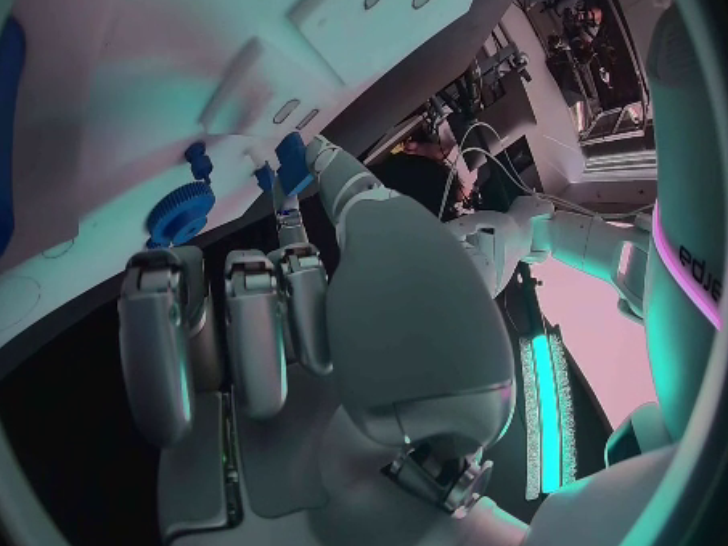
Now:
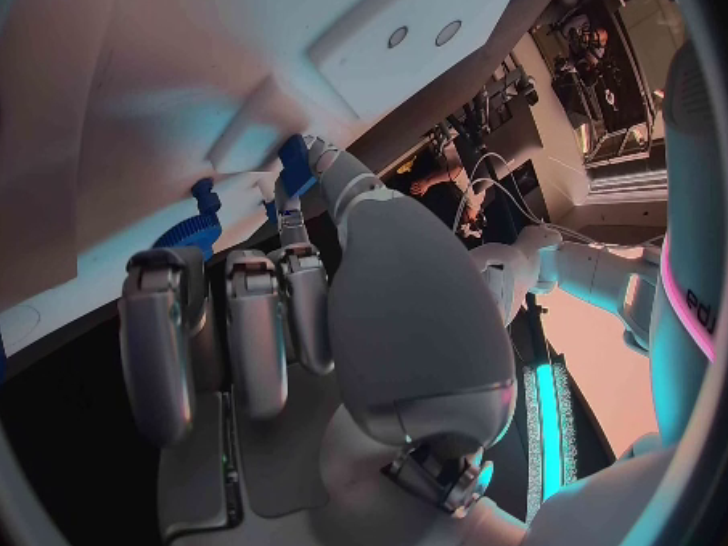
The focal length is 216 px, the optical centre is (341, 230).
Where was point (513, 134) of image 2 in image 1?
[507, 110]
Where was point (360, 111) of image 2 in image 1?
[345, 76]
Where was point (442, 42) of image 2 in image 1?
[420, 5]
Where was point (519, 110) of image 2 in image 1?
[513, 86]
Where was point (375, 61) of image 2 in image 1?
[353, 24]
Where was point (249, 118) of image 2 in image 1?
[237, 78]
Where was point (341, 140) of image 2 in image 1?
[329, 109]
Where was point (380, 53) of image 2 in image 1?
[357, 14]
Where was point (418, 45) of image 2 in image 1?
[395, 7]
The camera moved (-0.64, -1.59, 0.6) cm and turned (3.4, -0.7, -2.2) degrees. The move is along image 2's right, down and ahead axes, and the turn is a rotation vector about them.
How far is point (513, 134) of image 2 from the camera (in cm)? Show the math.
Same point in image 1: (507, 110)
Lens distortion: too large to triangulate
Estimated depth: about 108.7 cm
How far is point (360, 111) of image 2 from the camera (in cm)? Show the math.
Same point in image 1: (345, 76)
Lens distortion: too large to triangulate
Estimated depth: about 15.5 cm
